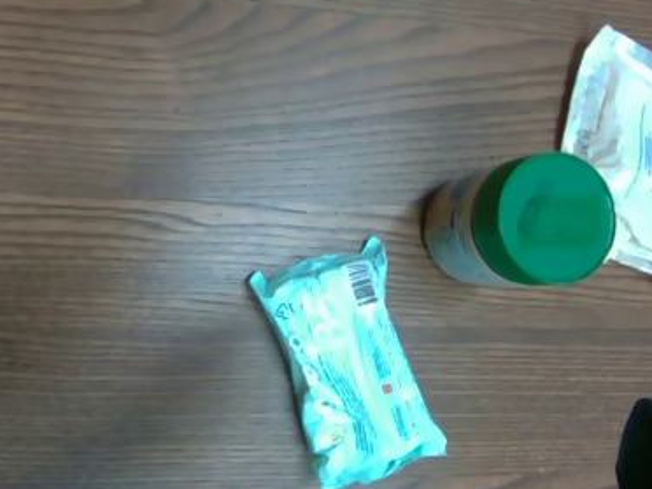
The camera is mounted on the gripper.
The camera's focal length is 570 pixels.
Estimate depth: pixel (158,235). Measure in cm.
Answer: approx. 31.5 centimeters
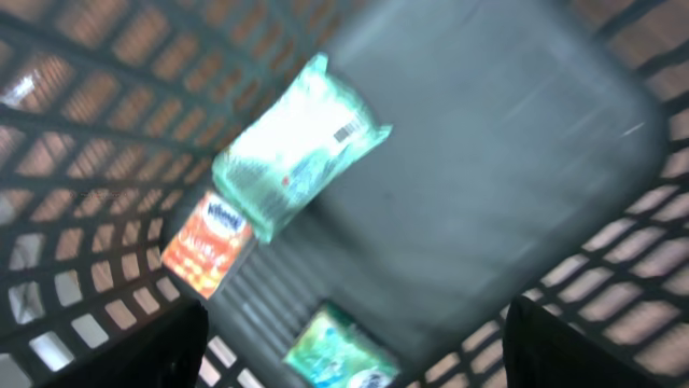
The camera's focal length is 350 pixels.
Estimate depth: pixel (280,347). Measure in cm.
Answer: approx. 29.1 centimeters
